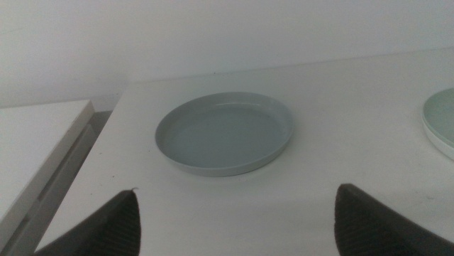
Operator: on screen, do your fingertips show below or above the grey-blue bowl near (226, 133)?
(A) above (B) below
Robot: B
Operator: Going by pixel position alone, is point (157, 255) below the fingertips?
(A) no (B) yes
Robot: B
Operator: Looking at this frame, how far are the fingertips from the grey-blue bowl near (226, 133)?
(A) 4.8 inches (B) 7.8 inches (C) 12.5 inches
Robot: C
